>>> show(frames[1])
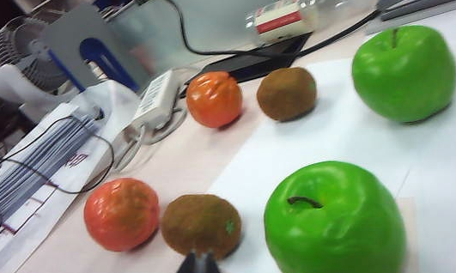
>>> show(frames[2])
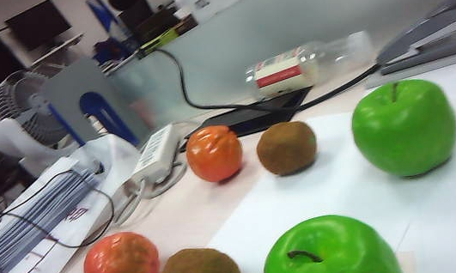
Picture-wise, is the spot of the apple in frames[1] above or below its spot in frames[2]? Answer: Above.
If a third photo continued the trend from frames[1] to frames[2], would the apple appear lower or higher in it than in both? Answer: Lower.
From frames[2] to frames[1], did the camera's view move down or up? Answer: Down.
